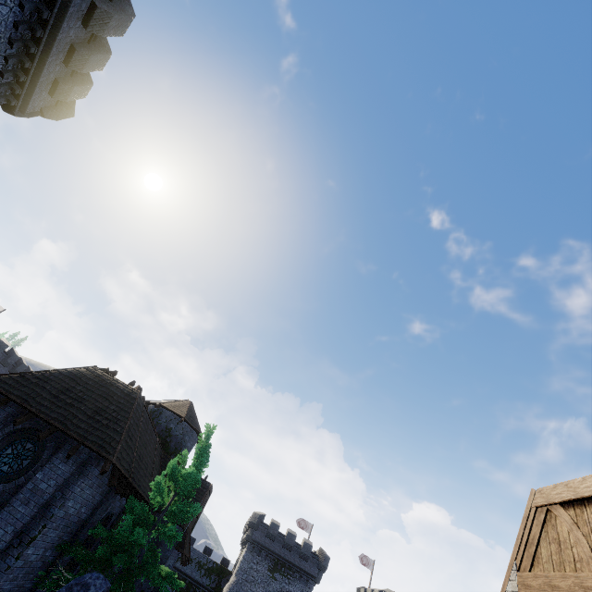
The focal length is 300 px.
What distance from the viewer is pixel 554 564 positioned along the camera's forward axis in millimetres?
6078

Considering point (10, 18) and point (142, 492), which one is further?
point (142, 492)

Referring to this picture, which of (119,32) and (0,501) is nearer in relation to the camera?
(0,501)

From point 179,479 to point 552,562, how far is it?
1384 cm

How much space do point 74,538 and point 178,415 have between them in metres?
12.5

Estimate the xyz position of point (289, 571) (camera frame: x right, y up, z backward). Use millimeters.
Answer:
(-792, -36258, -39000)

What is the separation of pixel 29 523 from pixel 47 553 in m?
2.08

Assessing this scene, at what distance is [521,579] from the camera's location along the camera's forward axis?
648cm

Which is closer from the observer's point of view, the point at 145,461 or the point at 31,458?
the point at 31,458

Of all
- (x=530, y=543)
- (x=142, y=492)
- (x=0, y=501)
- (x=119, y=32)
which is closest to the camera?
(x=530, y=543)

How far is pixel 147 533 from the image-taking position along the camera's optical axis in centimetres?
1340

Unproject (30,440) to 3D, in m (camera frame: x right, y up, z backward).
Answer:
(-10.98, -5.98, -12.23)

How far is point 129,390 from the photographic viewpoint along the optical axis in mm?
15344

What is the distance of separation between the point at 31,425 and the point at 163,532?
708 centimetres

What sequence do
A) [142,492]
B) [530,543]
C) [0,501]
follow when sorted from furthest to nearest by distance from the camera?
[142,492] > [0,501] > [530,543]

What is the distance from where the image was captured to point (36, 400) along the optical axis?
501 inches

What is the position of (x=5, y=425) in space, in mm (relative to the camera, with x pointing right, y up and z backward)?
(-11955, -5303, -12164)

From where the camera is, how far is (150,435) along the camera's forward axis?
1844 centimetres

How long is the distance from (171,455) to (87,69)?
84.5ft

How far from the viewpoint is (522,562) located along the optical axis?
21.9 feet

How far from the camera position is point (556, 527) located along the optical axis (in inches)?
251

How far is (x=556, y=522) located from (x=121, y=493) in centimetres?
1654

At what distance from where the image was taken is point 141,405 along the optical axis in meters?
15.9
